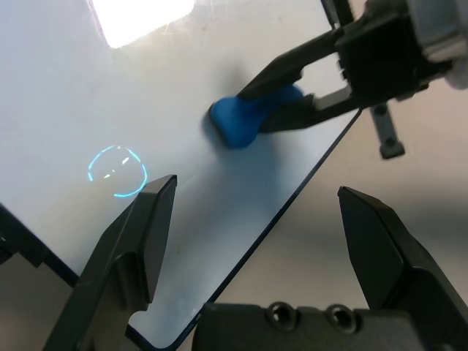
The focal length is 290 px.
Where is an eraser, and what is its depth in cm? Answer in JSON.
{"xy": [238, 124], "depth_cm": 21.6}
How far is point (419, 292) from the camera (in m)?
0.079
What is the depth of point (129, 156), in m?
0.174
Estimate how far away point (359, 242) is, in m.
0.107
